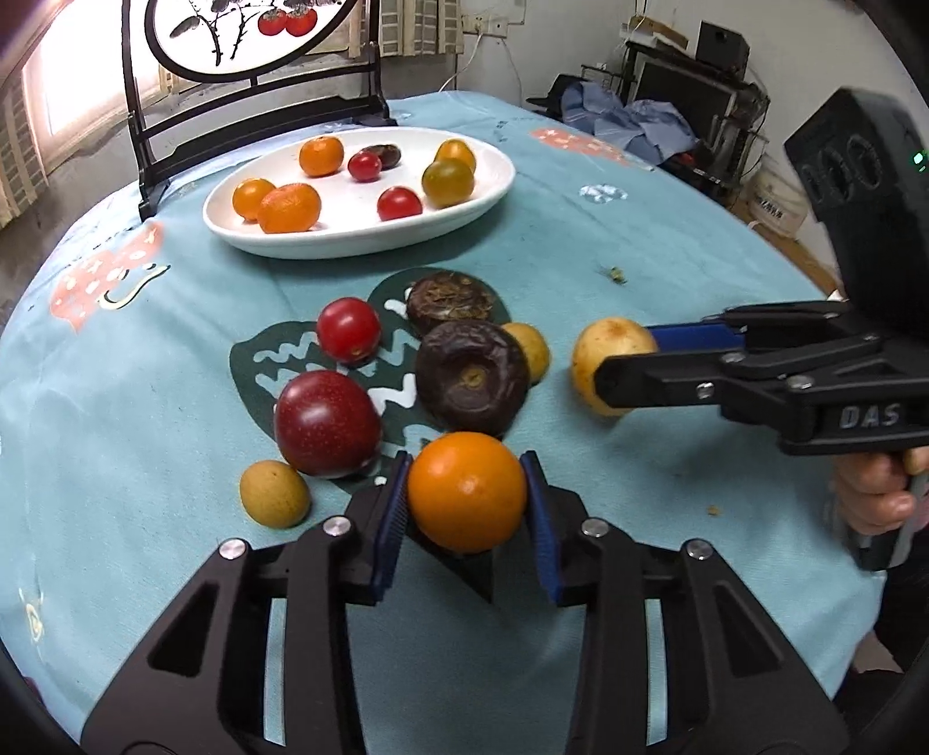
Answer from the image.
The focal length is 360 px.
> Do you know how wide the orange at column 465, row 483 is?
3cm
